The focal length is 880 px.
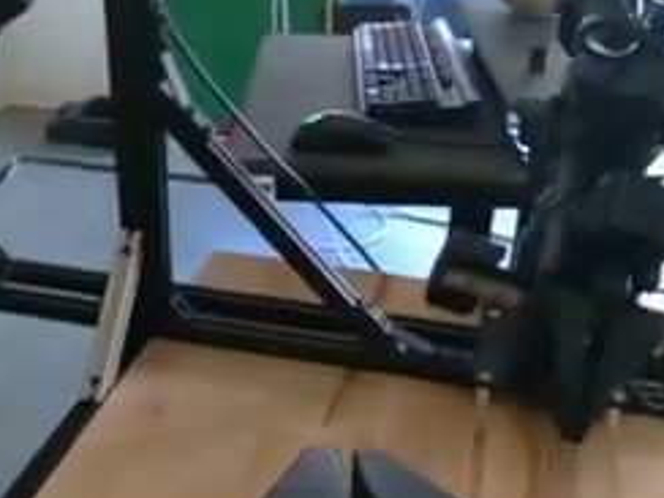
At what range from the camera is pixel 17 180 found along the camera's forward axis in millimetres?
3321

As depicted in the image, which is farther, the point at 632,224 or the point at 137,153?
the point at 137,153

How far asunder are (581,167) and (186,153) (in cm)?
32.8

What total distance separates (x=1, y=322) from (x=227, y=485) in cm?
38.8

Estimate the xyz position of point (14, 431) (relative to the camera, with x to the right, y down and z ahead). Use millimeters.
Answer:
(-271, 156, 724)

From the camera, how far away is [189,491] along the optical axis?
2.077 ft

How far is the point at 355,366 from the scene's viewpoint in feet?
2.602

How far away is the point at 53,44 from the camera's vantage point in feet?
12.042

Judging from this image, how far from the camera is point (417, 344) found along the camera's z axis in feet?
2.580

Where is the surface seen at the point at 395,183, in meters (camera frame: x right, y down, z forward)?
(0.073, -0.074, 1.051)

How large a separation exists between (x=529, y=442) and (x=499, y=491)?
2.73 inches

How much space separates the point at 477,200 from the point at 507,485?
458mm

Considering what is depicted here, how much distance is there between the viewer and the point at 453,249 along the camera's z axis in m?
0.516

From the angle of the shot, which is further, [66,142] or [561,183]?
[66,142]

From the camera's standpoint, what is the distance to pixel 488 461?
680 mm

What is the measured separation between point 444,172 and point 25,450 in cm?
57.8

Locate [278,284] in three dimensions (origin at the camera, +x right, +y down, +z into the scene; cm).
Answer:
(-5.5, 3.7, 89.1)

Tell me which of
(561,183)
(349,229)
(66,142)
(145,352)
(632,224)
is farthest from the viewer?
(66,142)

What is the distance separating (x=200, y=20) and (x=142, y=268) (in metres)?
2.363

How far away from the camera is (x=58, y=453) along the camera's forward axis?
66.3 cm

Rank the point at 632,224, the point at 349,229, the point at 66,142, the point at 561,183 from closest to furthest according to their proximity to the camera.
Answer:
the point at 632,224 → the point at 561,183 → the point at 349,229 → the point at 66,142

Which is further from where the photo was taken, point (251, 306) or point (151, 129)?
point (251, 306)

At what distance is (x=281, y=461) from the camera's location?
0.671 metres
